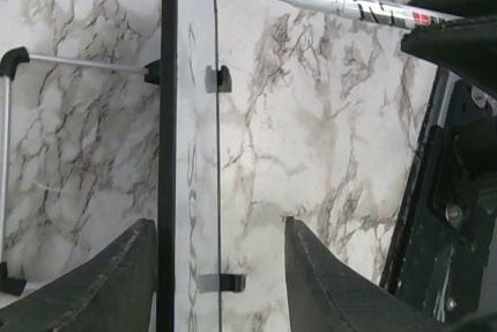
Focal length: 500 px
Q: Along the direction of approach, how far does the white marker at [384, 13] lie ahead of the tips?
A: about 11.2cm
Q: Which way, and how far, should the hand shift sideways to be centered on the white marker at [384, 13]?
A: 7.0cm to the right
